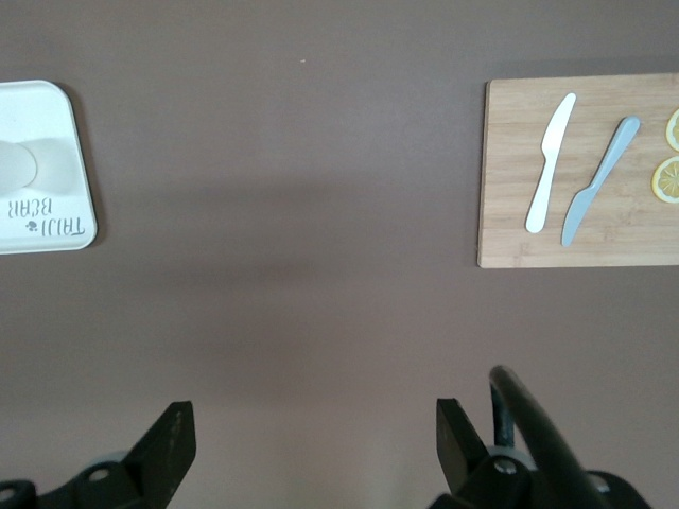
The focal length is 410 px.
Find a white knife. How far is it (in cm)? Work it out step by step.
Position in the image: (555, 132)
Endpoints: (531, 231), (564, 97)
Span in the image = √((564 - 531)² + (231 - 97)²) = 138 px
Physical span ≈ 16.7 cm
Depth = focal length × physical span / span in the image = 410 × 16.7 / 138 = 49.6 cm
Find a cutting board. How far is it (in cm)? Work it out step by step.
Position in the image: (628, 227)
Endpoints: (578, 77), (578, 265)
Span in the image = 265 - 77 = 188 px
Physical span ≈ 23.6 cm
Depth = focal length × physical span / span in the image = 410 × 23.6 / 188 = 51.5 cm
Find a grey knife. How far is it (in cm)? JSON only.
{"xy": [628, 127], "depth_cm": 49.7}
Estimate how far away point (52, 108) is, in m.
0.528
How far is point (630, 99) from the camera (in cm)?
49.3
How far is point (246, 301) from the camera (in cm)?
58.9
